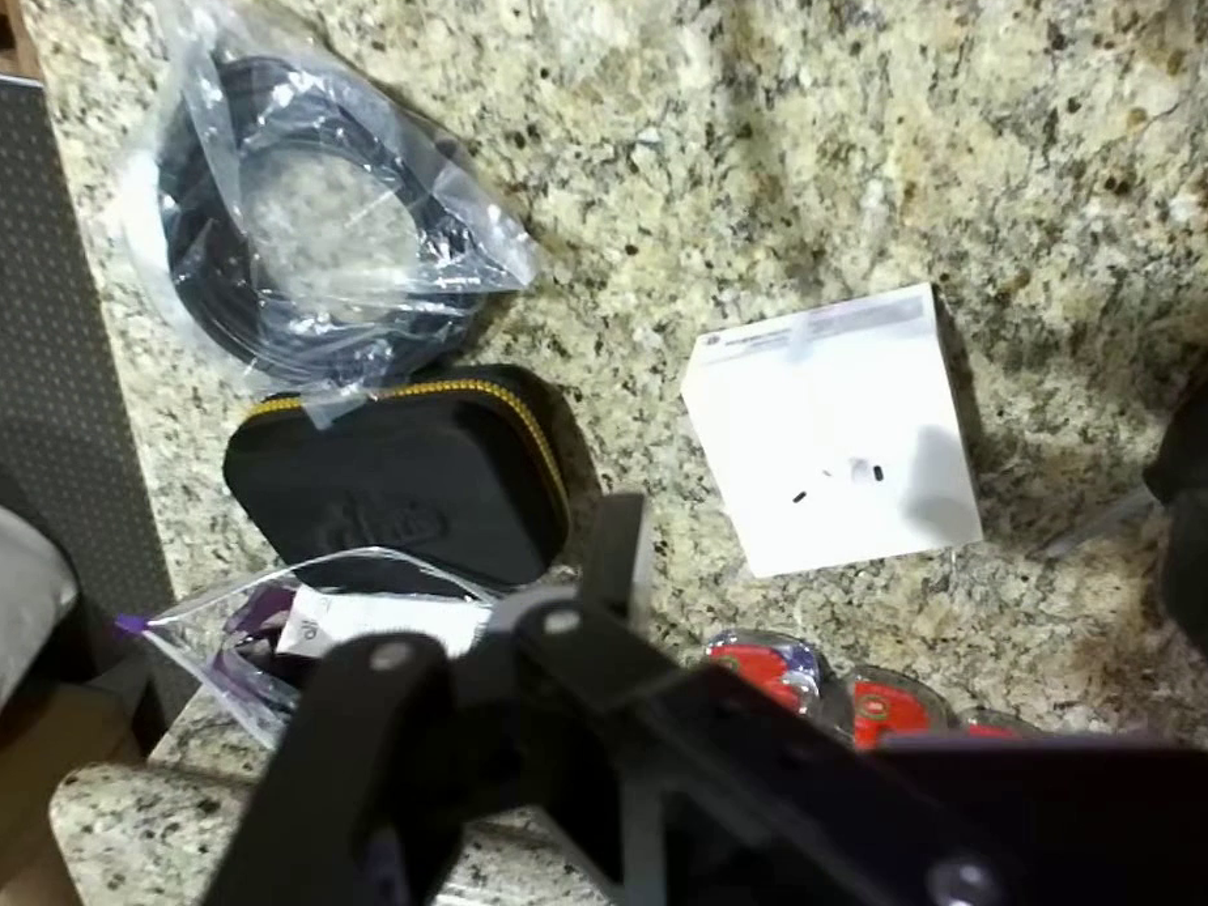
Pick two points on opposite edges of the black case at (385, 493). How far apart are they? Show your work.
Physical span ≈ 13.9 cm
Endpoints: (251, 516), (559, 464)
Span in the image = √((559 - 251)² + (516 - 464)²) = 312 px
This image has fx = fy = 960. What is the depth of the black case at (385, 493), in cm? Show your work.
Depth = focal length · physical span / span in the image = 960 · 13.9 / 312 = 42.8 cm
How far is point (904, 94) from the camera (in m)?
0.346
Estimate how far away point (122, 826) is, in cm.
47.1
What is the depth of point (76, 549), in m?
1.764
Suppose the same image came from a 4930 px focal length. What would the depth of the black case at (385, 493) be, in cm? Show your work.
Depth = focal length · physical span / span in the image = 4930 · 13.9 / 312 = 219.6 cm
